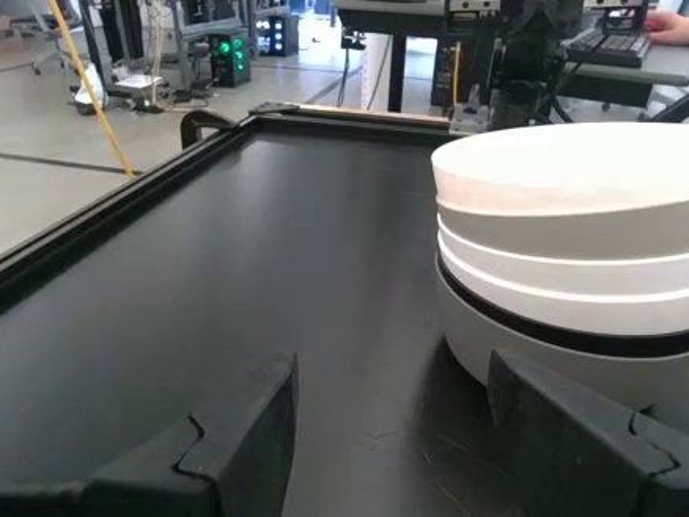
How far away is the bowl @ (666, 274) from the hand's fingertips? about 15.8 centimetres
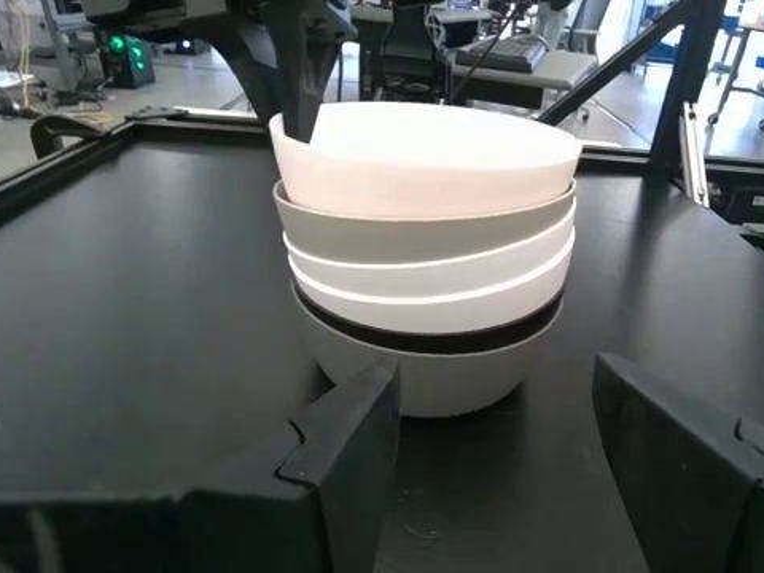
How far away is the top white bowl @ (454, 148) from the hand's fingertips? about 22.2 centimetres
